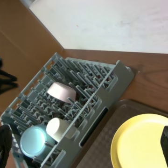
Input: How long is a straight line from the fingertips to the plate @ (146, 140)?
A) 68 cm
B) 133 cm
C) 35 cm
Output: C) 35 cm
